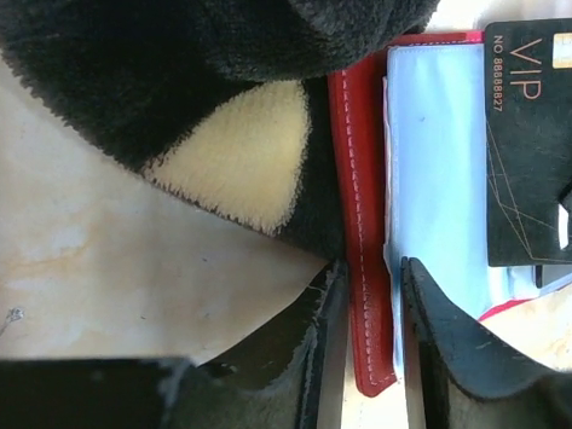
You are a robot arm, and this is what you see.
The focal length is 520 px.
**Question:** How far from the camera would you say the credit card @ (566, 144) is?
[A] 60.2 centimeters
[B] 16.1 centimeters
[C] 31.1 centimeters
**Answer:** B

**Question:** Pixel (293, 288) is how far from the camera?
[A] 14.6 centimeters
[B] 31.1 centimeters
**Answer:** A

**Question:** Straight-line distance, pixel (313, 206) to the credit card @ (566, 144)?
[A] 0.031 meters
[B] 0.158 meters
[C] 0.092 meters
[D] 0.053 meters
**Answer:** C

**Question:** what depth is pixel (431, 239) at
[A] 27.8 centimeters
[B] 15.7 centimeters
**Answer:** B

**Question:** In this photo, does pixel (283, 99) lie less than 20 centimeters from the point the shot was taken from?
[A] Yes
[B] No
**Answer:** A

